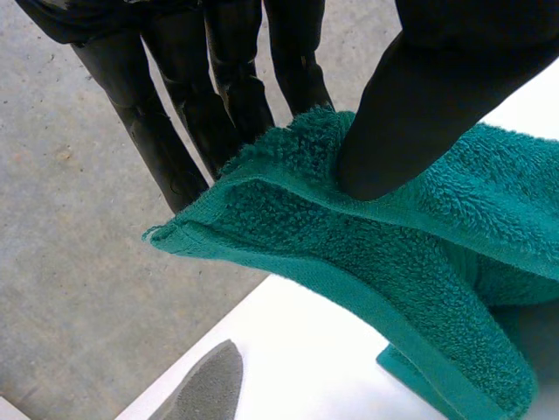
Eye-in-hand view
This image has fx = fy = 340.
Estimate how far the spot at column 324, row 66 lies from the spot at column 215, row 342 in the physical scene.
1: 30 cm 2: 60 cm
2
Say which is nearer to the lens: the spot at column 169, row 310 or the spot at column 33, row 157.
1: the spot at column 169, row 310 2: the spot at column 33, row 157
2
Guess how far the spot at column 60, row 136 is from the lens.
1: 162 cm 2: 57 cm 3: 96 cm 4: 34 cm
2
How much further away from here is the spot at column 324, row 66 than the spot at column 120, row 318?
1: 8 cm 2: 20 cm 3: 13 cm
3
